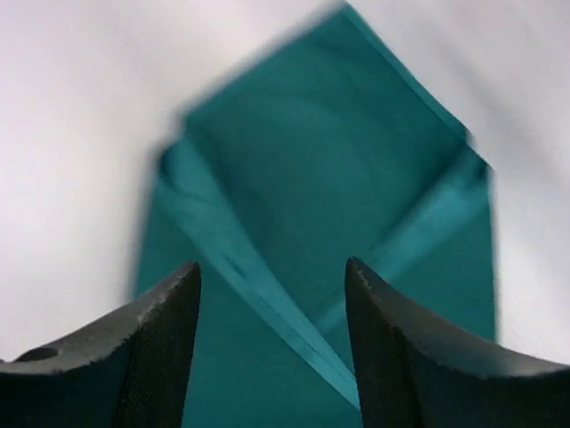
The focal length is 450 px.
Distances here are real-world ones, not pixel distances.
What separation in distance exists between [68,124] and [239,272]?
147mm

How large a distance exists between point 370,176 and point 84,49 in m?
0.216

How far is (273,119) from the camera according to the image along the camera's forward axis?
1.040ft

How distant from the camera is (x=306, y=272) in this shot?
30.0 centimetres

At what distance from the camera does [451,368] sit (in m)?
0.063

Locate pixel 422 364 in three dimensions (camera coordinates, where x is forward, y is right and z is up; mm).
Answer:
(68, 20, -22)

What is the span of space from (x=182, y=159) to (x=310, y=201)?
3.57 inches

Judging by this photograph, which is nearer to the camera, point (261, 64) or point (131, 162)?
point (131, 162)

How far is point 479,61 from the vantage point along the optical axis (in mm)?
366

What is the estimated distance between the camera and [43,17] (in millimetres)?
302

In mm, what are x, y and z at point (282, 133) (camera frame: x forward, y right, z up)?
(316, -2, 56)

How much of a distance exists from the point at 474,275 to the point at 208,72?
0.776 ft

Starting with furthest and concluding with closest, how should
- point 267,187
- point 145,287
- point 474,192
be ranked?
point 474,192 > point 267,187 > point 145,287

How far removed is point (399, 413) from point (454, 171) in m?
0.287

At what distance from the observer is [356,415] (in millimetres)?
286

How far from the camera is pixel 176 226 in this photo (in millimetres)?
289

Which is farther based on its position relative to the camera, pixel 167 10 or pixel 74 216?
pixel 167 10

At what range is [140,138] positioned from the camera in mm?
297

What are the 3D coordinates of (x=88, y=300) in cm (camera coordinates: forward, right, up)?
(27.0, -11.9, -5.2)

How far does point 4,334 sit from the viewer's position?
0.256 meters

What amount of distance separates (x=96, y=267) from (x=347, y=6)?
0.266 m

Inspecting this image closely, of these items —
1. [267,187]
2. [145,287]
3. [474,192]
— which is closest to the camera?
[145,287]

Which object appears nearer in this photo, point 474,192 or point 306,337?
point 306,337
